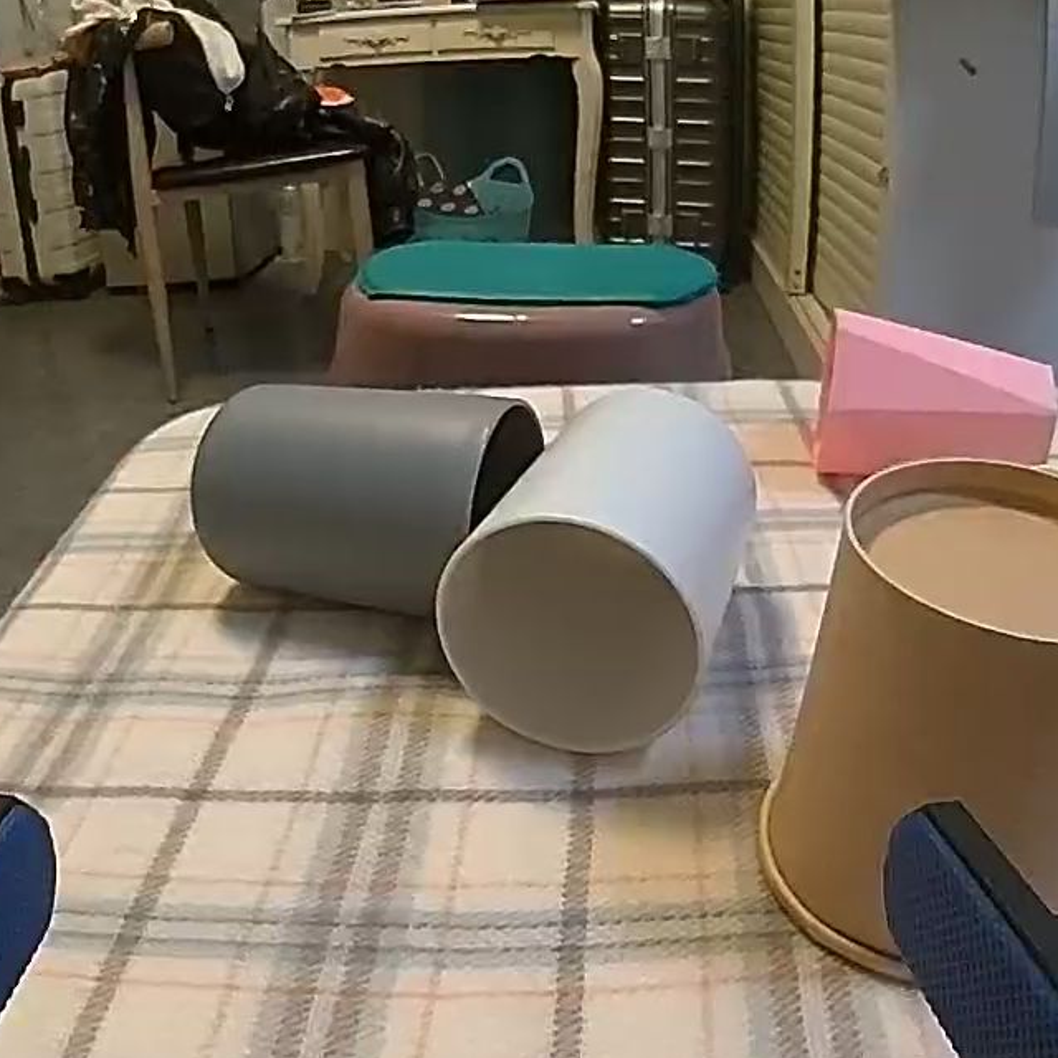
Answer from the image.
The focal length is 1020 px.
Operator: Which way should a wrist camera swing, right or left, to re-center its view from the grey cup seen at (x=343, y=495) to the brown paper cup seen at (x=996, y=607)?
Robot: Right
Operator: If I add a logo on one half, which half makes it overlap the brown paper cup seen at (x=996, y=607), left or right?
Robot: Right
Operator: If an outpainting tool extended the scene outward past the grey cup seen at (x=343, y=495), away from the plain white cup seen at (x=582, y=607), which border would grow, left or right?
Robot: Left
